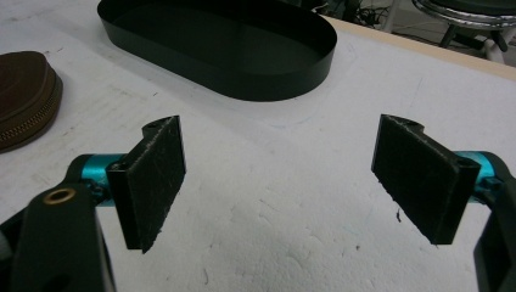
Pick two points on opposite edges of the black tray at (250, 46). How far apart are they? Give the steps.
Actual size ~ 22.5 cm
Opposite edges: (127, 50), (332, 50)
Size in pixels = 332 - 127 = 205 px
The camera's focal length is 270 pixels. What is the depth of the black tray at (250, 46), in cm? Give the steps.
Depth = focal length * actual size / size in pixels = 270 * 22.5 / 205 = 29.6 cm
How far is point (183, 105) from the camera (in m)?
0.236
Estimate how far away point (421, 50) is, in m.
0.311
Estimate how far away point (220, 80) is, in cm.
23.6
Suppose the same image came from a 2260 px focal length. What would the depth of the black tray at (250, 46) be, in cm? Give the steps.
Depth = focal length * actual size / size in pixels = 2260 * 22.5 / 205 = 248.0 cm
